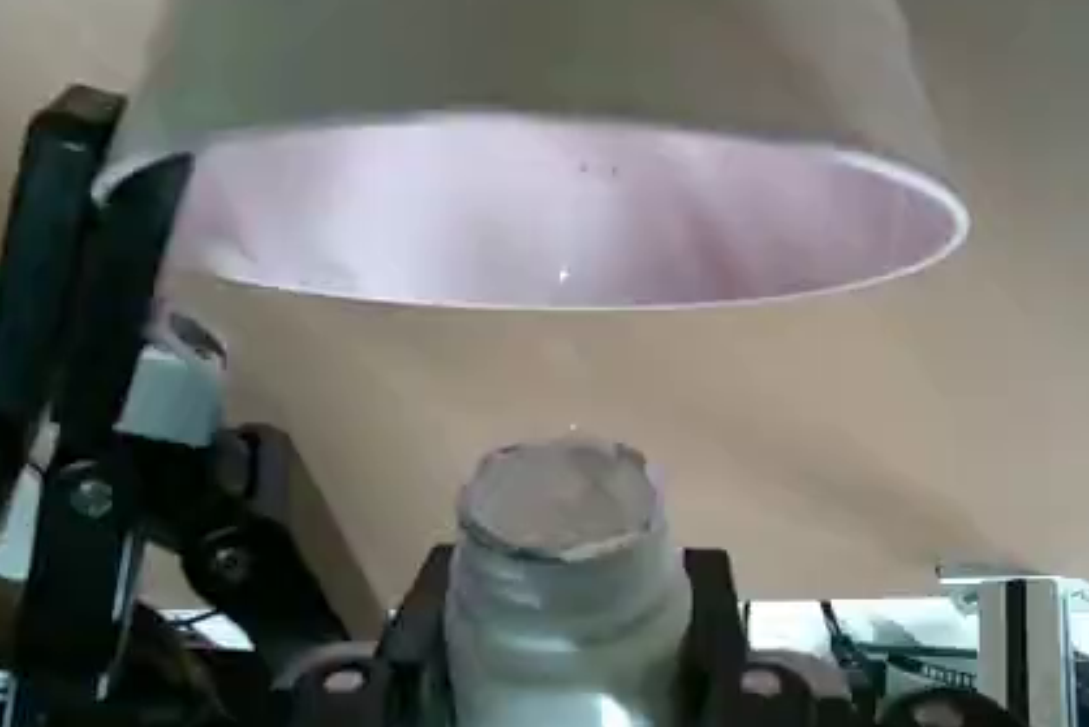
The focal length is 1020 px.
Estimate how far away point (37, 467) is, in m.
0.124
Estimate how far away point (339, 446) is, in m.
0.604
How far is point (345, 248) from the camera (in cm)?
19.0
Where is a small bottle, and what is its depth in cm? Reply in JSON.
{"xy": [571, 592], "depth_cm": 11.6}
